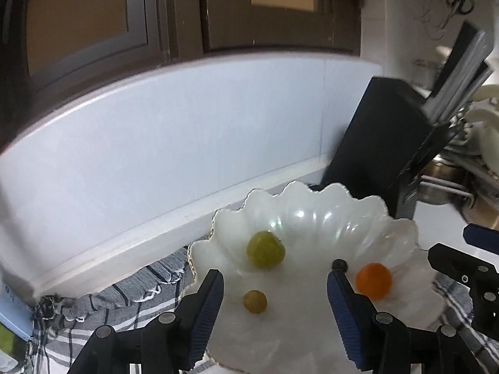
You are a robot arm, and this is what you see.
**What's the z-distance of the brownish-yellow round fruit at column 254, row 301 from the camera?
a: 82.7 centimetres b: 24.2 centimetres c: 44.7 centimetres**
b: 24.2 centimetres

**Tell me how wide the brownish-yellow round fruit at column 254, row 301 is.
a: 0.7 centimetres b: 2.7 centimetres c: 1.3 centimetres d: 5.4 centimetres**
b: 2.7 centimetres

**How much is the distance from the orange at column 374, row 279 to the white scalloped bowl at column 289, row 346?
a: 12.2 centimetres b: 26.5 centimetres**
a: 12.2 centimetres

